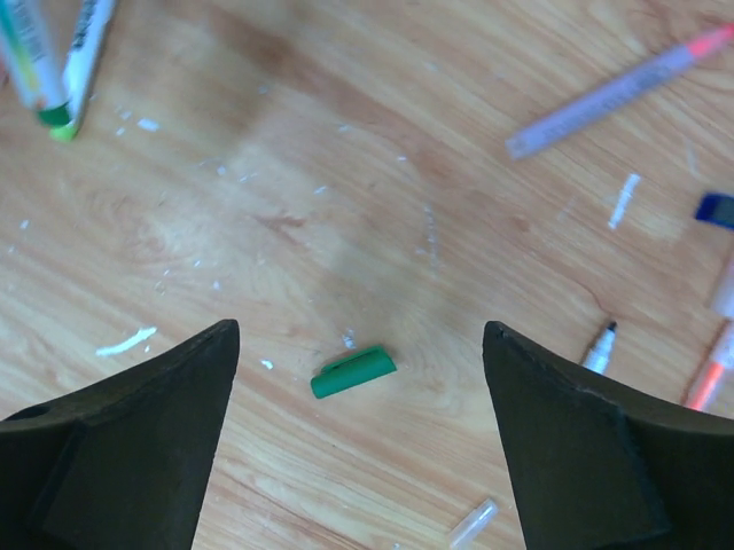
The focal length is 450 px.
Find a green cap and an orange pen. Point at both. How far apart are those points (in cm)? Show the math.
Green cap: at (371, 363), depth ≈ 21.3 cm
Orange pen: at (719, 361), depth ≈ 21.4 cm
Offset in the image plane ≈ 16.9 cm
Depth offset = 21.4 − 21.3 = 0.1 cm
Total distance = √(offset in the image plane² + depth offset²) = √(16.9² + 0.1²) = 16.9 cm
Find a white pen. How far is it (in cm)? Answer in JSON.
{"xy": [598, 360], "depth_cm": 21.4}
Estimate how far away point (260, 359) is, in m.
0.224
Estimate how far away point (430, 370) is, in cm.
22.4
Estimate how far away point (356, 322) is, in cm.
21.9
